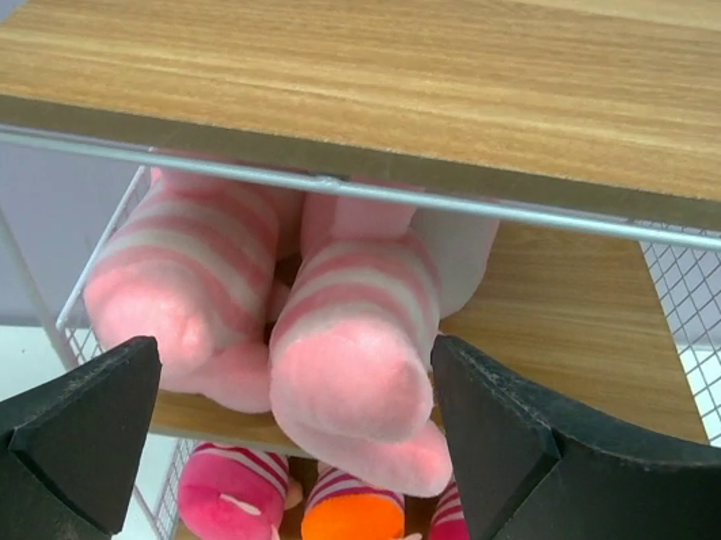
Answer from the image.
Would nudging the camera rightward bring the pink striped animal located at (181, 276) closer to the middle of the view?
No
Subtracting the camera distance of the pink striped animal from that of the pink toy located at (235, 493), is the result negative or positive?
Positive
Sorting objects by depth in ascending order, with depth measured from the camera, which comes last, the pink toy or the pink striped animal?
The pink toy
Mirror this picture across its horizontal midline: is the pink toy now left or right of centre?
Left
